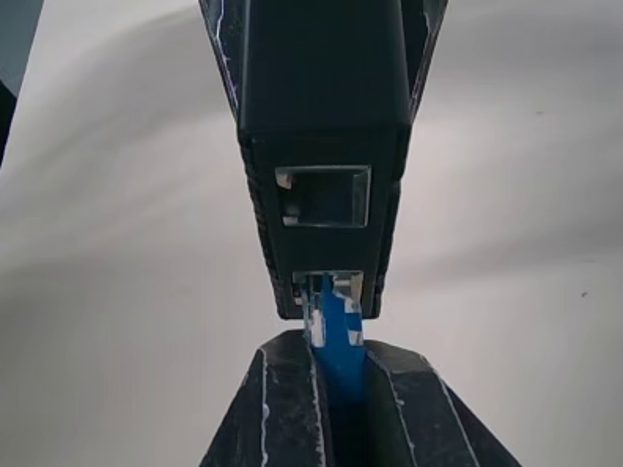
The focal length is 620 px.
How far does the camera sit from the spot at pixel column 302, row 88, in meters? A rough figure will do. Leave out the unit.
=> 0.07
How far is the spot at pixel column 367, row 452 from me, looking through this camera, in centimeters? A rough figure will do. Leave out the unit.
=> 8
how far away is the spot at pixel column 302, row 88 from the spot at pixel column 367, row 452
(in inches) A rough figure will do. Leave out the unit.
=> 2
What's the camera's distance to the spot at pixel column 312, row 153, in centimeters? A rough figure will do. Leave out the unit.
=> 7
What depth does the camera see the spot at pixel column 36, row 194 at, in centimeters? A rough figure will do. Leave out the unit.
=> 30
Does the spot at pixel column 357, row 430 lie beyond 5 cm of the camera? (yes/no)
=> yes
